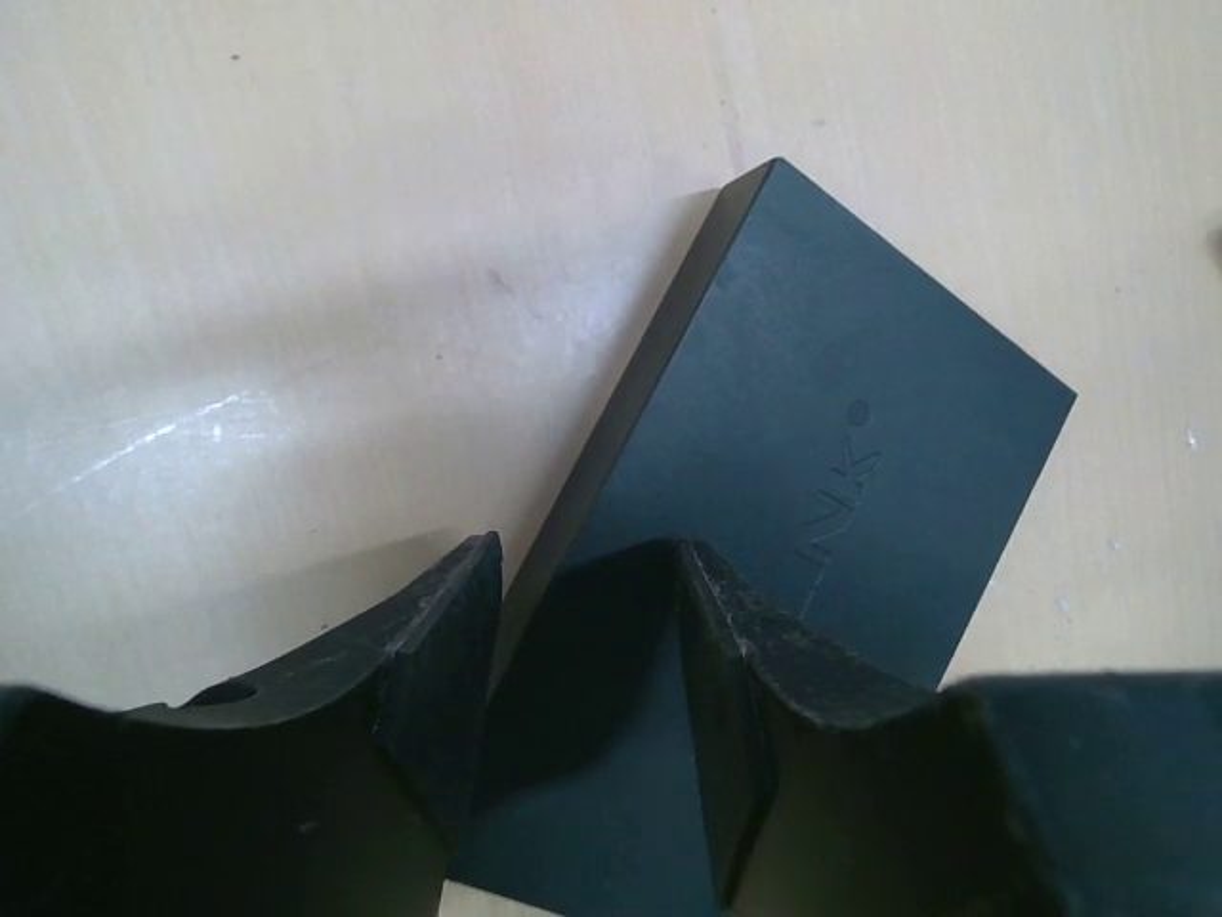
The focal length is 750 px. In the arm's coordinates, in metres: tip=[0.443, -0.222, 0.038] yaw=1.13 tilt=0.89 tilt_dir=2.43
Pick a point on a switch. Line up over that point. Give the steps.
Switch: at (841, 438)
Where the gripper would land: (587, 550)
Error right in the image ≈ 0.053 m
Error up in the image ≈ 0.022 m
Image right, in the arm's axes = (cos(yaw), sin(yaw)) = (cos(1.13), sin(1.13)) = (0.427, 0.904)
Image up, in the arm's axes = (-sin(yaw), cos(yaw)) = (-0.904, 0.427)
Move = error right × image right + error up × image up = 0.053 × (0.427, 0.904) + 0.022 × (-0.904, 0.427) = (0.003, 0.057) m
New position = tip + move = (0.443, -0.222) + (0.003, 0.057) = (0.446, -0.165) m
Length of the move = √(0.003² + 0.057²) = 0.057 m
Lined up before the move (within 0.02 m)? 0.057 ≥ 0.02, so no
